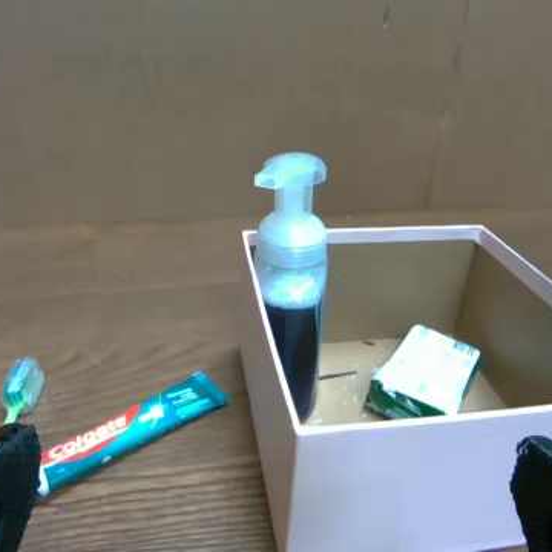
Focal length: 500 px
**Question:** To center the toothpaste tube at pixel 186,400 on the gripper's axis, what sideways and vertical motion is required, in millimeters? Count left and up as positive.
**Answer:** [+58, -146]

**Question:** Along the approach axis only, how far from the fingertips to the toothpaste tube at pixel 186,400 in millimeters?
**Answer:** 189

